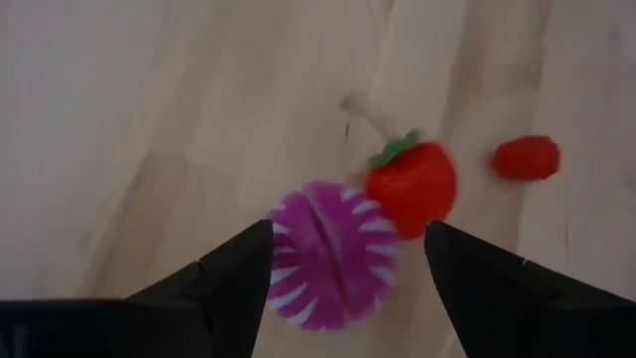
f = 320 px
Along the tool's pointing axis, how far past the tip is the red strawberry at (527, 158), in inches? Reply in plain English.
=> The fingertips would come level with the red strawberry at (527, 158) after a forward move of 1.9 in.
Say the move that gets the fingers lined up with the red strawberry at (527, 158). Report lengths in inches. Reply in plain English.
=> For a straight-on approach to the red strawberry at (527, 158), shift the end effector 3.4 in to the right and 0.6 in up.
